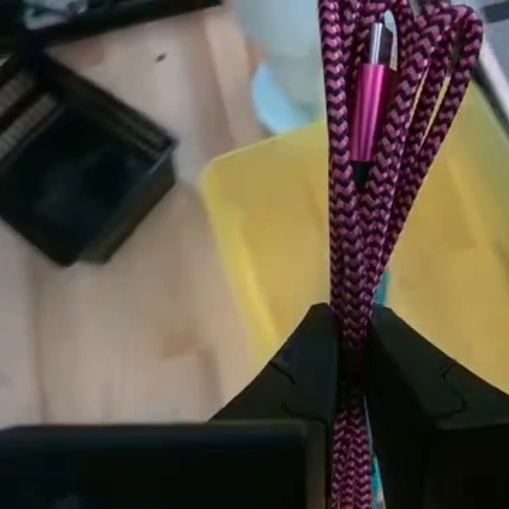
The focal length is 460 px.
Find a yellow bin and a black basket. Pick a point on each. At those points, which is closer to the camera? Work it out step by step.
Yellow bin: pixel (492, 290), depth ~ 30.7 cm
Black basket: pixel (58, 156), depth ~ 35.6 cm
Comparison: 30.7 < 35.6
Answer: yellow bin
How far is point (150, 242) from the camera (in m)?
0.333
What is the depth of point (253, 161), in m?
0.283
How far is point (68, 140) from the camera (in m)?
0.360
